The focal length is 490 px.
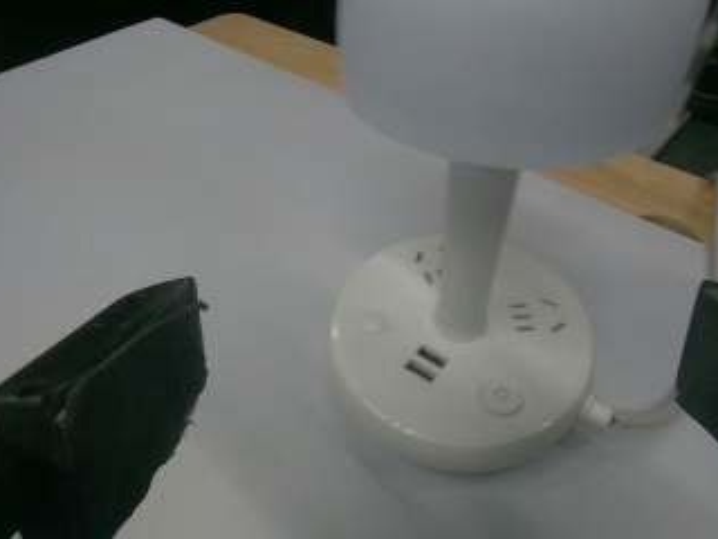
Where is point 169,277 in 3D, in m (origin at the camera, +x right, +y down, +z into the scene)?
(-0.107, 0.004, 0.284)

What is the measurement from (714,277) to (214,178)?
0.317 m

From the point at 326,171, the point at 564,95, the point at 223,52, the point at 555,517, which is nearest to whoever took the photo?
the point at 564,95

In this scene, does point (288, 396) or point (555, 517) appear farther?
point (288, 396)

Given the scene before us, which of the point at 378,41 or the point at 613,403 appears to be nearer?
the point at 378,41

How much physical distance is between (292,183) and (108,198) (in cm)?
12.2

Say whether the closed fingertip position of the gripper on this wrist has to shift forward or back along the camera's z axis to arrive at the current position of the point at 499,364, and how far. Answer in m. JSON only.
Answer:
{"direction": "forward", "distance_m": 0.087}

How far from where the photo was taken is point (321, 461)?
0.681ft

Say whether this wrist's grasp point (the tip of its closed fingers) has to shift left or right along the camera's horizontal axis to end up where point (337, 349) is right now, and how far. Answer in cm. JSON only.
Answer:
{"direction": "left", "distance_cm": 2.5}

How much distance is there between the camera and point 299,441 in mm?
214

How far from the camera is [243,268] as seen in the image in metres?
0.285

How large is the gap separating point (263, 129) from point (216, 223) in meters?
0.107

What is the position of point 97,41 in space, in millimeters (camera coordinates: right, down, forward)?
(-263, -230, 506)

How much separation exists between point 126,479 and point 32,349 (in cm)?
23.1

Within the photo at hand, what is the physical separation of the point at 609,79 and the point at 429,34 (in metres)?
0.038

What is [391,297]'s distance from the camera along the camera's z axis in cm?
22.7

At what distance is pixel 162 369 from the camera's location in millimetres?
74

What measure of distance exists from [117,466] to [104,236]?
0.910 feet

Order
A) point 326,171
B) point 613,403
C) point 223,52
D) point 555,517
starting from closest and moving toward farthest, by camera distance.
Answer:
point 555,517, point 613,403, point 326,171, point 223,52

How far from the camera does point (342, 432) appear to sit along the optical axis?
0.215 metres

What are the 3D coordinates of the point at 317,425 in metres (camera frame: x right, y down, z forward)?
(-0.018, 0.069, 0.218)

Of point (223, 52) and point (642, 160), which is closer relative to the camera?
point (642, 160)

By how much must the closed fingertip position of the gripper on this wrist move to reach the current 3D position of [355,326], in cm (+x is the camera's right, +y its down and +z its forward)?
(-1.7, 1.9, 10.6)

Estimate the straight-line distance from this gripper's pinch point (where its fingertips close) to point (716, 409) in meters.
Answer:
0.058

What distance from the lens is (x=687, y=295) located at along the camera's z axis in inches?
10.05

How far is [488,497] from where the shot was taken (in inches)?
7.58

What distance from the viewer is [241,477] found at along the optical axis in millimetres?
205
